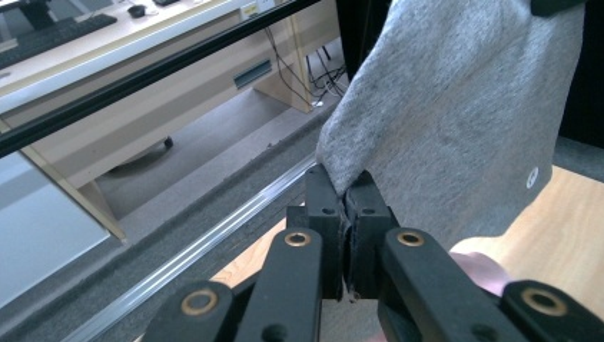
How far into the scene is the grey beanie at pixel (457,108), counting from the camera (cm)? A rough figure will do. Roughly 15 cm
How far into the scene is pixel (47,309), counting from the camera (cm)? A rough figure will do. Roughly 120 cm
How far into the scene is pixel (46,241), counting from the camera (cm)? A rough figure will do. Roughly 116 cm
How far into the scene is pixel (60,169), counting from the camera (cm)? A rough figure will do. Roughly 112 cm
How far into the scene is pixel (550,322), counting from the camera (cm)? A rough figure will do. Roughly 5 cm
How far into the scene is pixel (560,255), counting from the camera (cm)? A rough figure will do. Roughly 41 cm
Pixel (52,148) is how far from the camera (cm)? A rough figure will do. Roughly 107 cm
